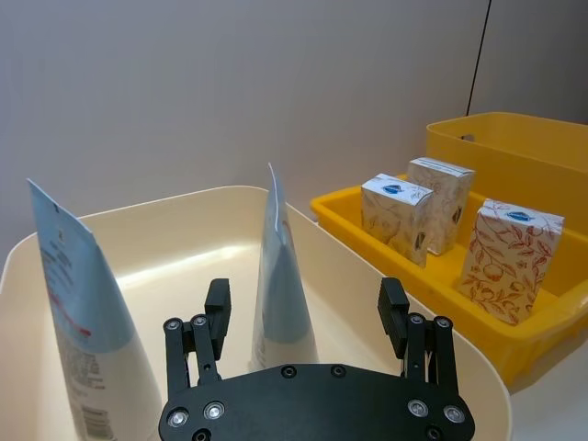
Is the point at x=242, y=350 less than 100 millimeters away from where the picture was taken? No
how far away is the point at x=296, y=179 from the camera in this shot 466 millimeters
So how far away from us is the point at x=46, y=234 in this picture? 167 millimeters
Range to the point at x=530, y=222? 285 millimeters
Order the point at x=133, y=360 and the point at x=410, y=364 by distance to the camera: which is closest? The point at x=410, y=364
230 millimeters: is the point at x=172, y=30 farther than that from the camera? Yes
